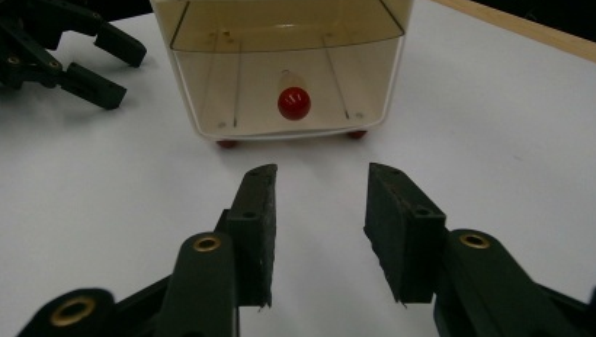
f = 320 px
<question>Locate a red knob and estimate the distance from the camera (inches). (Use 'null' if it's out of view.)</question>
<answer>(294,103), 6.8 inches</answer>
